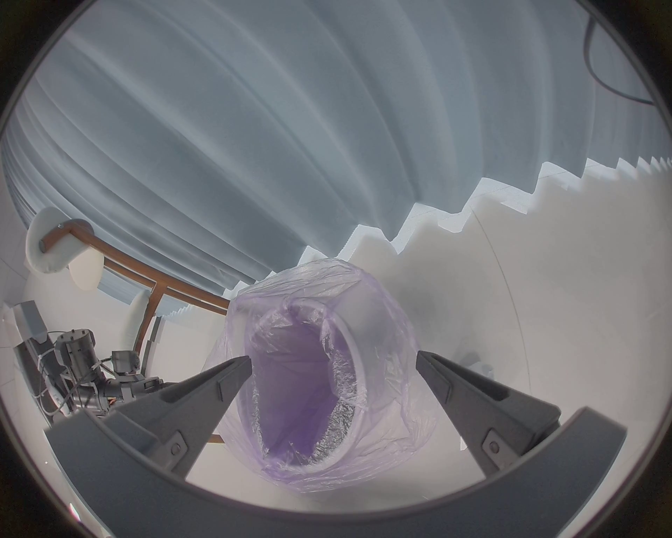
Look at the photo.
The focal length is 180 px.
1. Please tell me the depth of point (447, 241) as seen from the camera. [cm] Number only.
41.1
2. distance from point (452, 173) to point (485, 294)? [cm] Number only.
25.5
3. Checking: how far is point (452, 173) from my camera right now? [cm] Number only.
28.9
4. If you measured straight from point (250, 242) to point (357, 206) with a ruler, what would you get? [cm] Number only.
32.5
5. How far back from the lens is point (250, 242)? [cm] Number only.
50.1
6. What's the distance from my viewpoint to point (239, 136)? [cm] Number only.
27.4
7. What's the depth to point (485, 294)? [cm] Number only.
31.2
